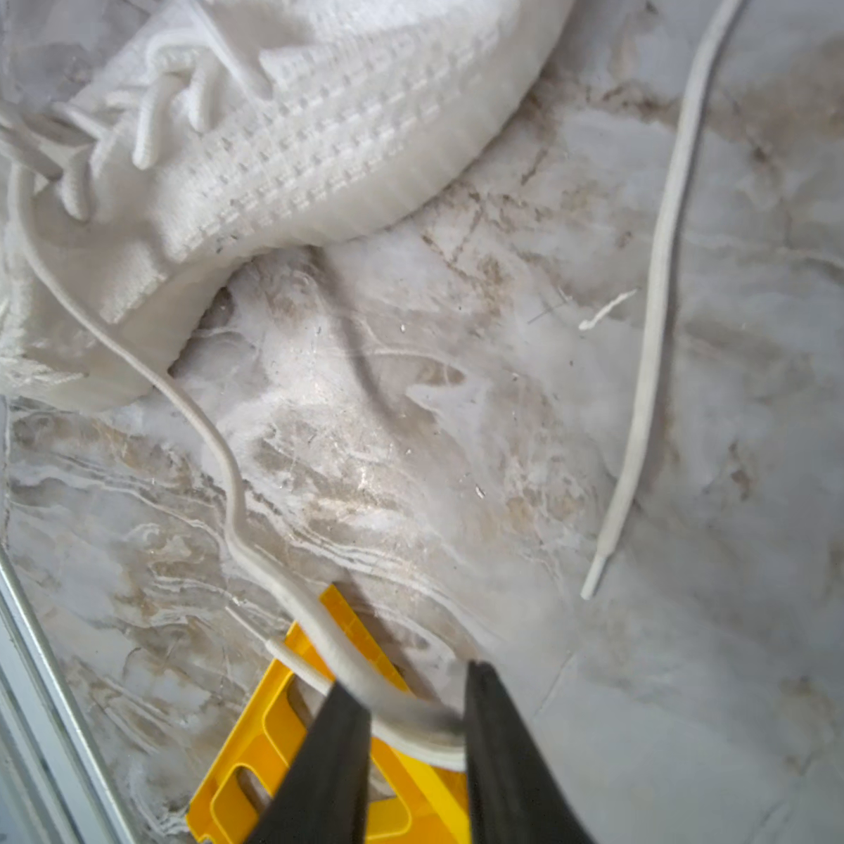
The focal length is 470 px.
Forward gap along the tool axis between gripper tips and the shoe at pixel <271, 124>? 8.0 centimetres
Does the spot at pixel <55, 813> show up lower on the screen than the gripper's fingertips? Yes
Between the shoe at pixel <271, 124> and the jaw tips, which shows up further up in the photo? The shoe at pixel <271, 124>
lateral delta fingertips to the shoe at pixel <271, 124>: Left: 4.0 centimetres
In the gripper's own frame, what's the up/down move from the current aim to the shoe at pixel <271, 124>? Up: 9.7 centimetres
